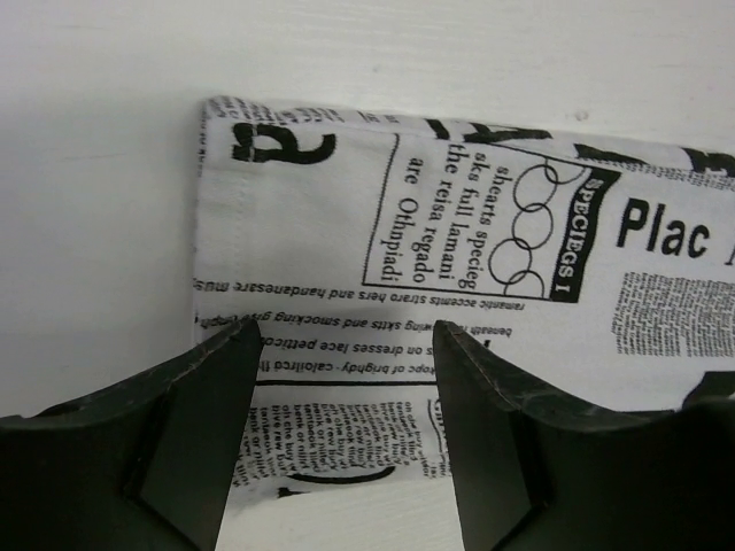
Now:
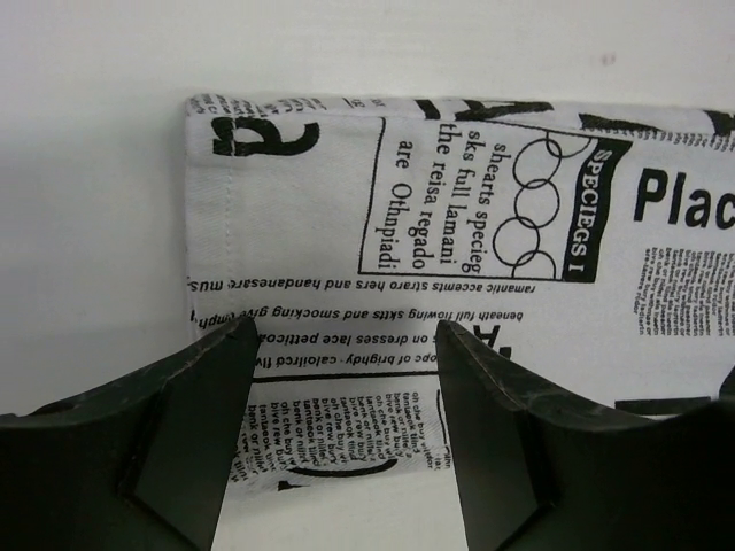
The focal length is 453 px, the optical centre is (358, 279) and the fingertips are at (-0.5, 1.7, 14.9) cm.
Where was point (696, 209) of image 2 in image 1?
[672, 238]
